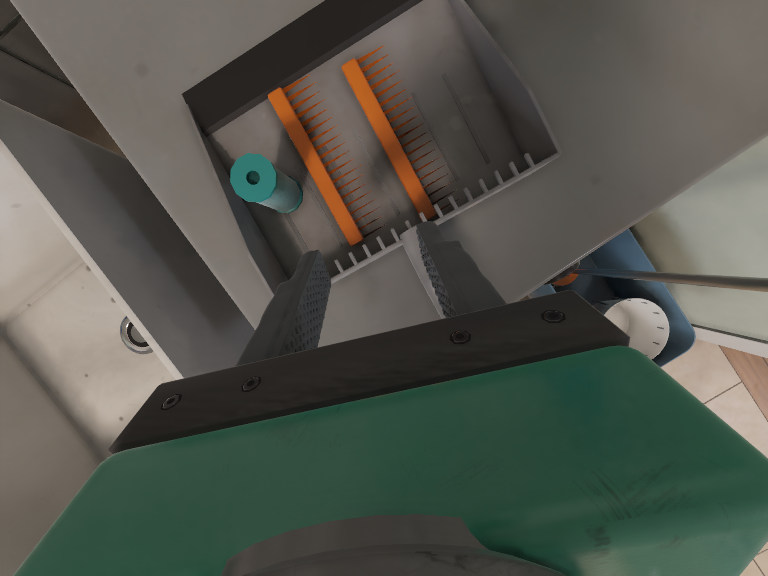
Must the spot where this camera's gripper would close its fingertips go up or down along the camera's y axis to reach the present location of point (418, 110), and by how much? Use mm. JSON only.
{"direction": "up", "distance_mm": 134}

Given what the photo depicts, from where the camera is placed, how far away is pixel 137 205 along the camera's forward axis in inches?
15.94

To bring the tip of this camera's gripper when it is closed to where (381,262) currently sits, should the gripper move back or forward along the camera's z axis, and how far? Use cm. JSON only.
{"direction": "forward", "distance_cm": 9.9}

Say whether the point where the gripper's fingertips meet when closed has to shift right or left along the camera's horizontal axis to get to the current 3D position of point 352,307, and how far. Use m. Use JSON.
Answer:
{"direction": "left", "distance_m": 0.023}

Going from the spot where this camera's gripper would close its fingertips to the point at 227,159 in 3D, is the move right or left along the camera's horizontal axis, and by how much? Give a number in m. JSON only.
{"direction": "left", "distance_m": 0.135}

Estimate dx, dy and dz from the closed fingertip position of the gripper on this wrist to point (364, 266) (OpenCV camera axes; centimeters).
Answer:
(-1.1, 0.0, 10.0)

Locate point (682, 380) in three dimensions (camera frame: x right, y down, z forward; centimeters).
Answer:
(110.0, 34.1, 112.1)

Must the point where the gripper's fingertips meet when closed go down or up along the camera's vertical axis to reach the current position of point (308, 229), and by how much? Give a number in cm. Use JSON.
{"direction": "up", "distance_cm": 3.4}

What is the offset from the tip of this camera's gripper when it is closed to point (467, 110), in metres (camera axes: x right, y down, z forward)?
(0.080, -0.133, 0.079)

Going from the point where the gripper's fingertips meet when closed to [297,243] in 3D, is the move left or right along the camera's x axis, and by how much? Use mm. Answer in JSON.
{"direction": "left", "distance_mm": 73}

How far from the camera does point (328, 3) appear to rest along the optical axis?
26.2cm

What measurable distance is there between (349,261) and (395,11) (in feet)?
0.70

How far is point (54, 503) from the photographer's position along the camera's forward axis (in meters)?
0.56

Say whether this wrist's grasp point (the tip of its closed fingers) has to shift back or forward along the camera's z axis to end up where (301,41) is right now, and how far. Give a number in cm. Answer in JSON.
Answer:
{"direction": "forward", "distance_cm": 7.9}

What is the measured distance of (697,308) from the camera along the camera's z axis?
1.01 meters

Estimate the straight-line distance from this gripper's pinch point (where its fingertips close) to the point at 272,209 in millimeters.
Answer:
145

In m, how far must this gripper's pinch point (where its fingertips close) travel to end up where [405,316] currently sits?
0.12

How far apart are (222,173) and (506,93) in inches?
9.77

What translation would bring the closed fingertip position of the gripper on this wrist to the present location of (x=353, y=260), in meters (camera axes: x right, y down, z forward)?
(-0.016, -0.001, 0.052)

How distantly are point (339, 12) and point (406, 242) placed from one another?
0.21 metres
